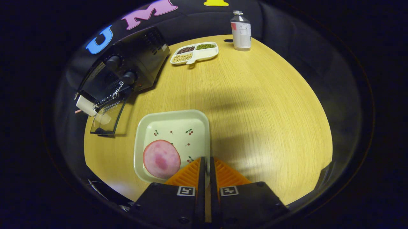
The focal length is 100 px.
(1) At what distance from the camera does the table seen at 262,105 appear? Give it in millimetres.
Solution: 178 millimetres.
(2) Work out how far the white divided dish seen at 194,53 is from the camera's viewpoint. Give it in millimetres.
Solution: 268 millimetres.
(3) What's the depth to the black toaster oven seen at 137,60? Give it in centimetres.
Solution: 15.3 centimetres.
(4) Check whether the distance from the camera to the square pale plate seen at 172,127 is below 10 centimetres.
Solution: No.
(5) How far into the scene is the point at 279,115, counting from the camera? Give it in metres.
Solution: 0.163 metres.
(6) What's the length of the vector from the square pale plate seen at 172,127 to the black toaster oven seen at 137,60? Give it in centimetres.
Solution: 19.1 centimetres.
